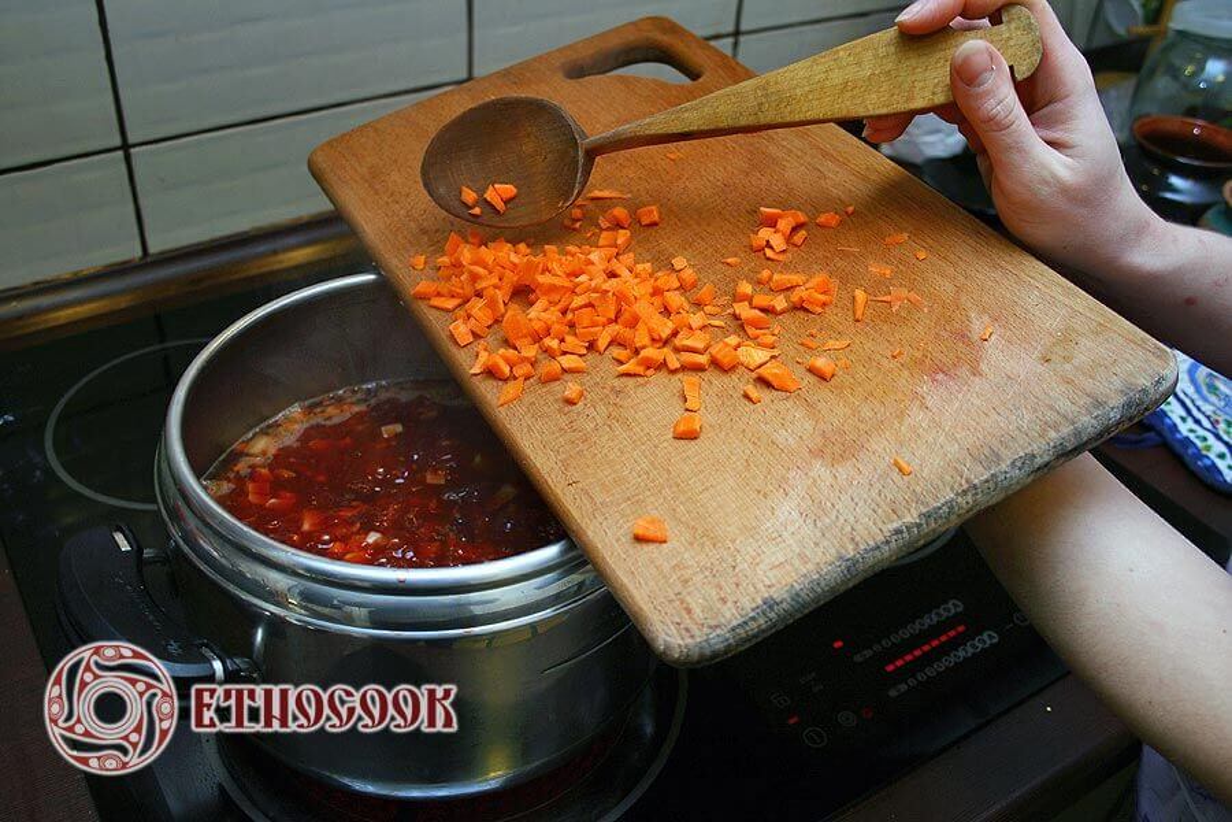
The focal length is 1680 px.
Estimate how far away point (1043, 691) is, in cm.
83.8
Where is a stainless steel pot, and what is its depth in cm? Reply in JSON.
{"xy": [382, 615], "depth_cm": 66.2}
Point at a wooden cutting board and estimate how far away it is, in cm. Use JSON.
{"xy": [780, 450], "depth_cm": 70.2}
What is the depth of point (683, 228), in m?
0.821
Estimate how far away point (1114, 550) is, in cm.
72.7
